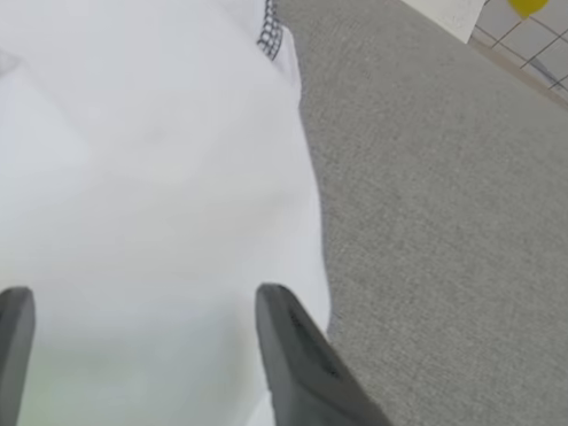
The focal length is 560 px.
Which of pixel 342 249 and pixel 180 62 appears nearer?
pixel 180 62

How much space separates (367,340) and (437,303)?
1.47 inches

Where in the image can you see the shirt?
(80, 121)

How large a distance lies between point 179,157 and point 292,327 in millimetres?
60

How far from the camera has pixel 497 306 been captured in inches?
10.12

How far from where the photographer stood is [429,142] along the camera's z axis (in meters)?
0.29

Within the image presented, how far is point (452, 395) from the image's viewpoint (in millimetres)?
227

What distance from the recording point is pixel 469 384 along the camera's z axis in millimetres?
233

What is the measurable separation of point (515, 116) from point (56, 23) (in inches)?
9.89

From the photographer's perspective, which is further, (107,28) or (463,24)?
(463,24)

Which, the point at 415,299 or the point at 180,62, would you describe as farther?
the point at 415,299

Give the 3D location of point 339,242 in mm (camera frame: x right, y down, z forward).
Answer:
(21, 12, 240)

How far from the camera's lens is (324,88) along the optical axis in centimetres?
28.0

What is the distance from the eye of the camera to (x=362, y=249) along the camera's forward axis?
243 mm

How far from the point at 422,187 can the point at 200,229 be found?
15.9 centimetres

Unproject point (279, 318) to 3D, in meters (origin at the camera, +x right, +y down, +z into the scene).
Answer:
(-0.001, 0.018, 0.100)

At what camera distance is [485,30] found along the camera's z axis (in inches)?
32.68

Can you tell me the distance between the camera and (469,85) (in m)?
0.32
